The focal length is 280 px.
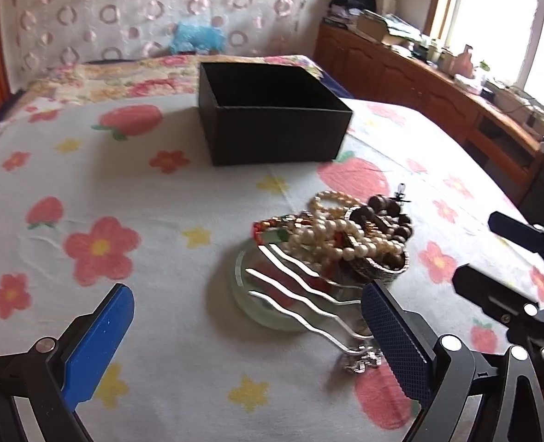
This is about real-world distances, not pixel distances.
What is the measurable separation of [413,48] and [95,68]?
1.885 m

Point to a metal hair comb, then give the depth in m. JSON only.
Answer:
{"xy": [295, 297], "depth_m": 0.164}

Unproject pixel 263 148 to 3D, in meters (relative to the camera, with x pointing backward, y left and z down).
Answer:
(-0.241, 0.007, -0.063)

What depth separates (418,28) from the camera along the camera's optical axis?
1.491 m

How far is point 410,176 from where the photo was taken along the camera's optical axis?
295 millimetres

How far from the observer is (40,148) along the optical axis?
0.716 ft

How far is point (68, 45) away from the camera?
1313mm

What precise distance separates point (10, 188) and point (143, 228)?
151mm

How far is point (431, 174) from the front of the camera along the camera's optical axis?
1.017 feet

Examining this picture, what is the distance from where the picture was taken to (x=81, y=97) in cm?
82.6

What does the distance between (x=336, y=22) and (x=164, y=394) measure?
94.82 inches

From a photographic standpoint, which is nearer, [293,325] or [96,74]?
[293,325]

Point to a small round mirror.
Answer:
[263,306]

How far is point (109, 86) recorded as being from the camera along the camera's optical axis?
939mm

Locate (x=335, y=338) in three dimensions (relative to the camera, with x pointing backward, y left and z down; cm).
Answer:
(-15.5, -3.8, 6.9)

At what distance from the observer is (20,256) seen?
0.141m

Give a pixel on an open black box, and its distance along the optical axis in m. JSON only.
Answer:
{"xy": [272, 122], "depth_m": 0.222}

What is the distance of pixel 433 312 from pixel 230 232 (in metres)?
0.161

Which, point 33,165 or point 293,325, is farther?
point 33,165

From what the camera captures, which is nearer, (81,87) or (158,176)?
(158,176)
